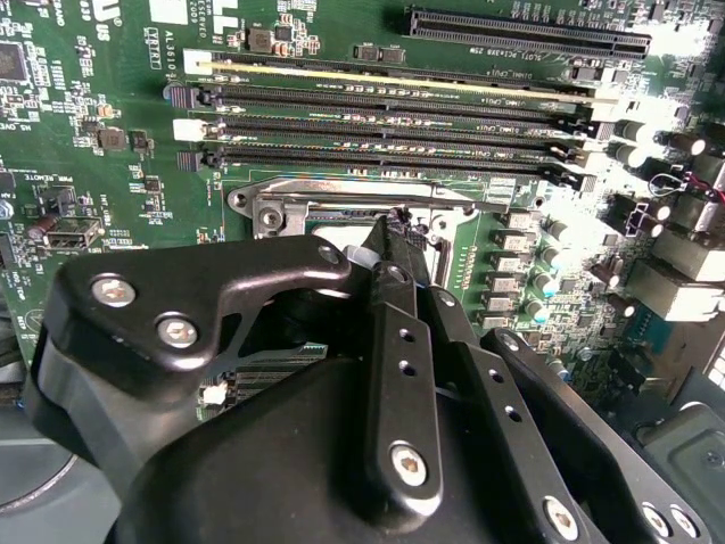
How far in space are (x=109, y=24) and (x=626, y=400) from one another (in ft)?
0.955

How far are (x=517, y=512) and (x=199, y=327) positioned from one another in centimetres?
5.7

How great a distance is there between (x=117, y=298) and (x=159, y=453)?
0.026m

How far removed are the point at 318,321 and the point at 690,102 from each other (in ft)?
0.596

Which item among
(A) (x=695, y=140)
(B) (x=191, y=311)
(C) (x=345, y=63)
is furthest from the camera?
(A) (x=695, y=140)

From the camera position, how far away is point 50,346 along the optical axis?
71 mm

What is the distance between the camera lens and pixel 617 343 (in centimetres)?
24.0

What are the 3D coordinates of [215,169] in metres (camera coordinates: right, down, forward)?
(-0.056, -0.039, 0.170)

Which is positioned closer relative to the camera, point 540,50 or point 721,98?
point 540,50

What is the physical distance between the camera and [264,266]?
98 millimetres

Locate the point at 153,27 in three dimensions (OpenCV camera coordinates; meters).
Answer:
(-0.069, -0.081, 0.147)

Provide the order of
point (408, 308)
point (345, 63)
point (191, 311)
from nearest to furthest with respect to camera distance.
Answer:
point (191, 311) → point (408, 308) → point (345, 63)

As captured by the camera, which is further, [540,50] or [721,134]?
[721,134]

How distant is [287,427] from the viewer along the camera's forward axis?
0.070 meters

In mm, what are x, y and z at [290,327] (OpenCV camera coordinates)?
(-18, 14, 112)

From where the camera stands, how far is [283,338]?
11.2cm

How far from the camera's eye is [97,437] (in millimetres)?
67

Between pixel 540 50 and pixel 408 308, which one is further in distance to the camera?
pixel 540 50

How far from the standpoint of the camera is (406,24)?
0.495 feet

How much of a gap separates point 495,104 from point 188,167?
11.5cm

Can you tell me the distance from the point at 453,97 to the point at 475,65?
1.3cm

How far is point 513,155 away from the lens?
181mm

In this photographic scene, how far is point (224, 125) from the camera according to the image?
160 millimetres
